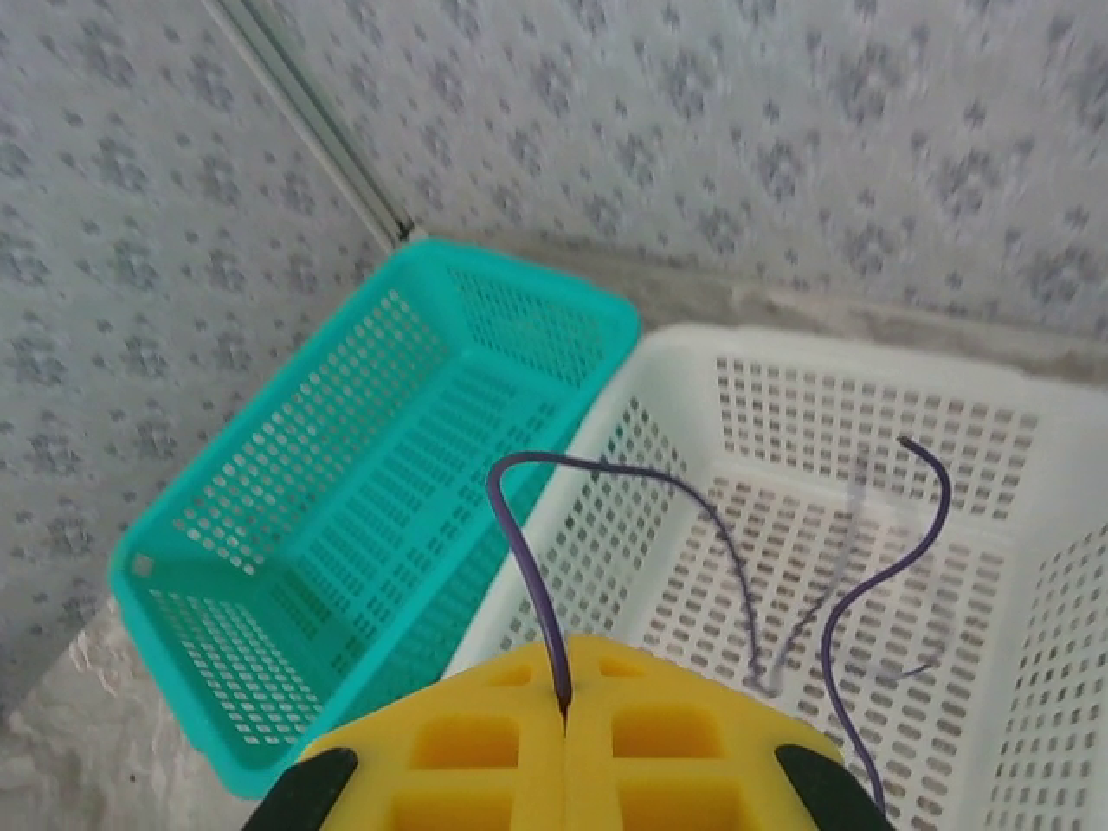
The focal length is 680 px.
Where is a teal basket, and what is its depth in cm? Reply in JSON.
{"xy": [302, 580], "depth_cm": 53.7}
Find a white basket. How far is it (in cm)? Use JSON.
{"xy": [779, 423], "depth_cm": 41.2}
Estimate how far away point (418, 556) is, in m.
0.508
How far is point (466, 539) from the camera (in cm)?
37.3
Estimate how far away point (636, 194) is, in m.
0.565
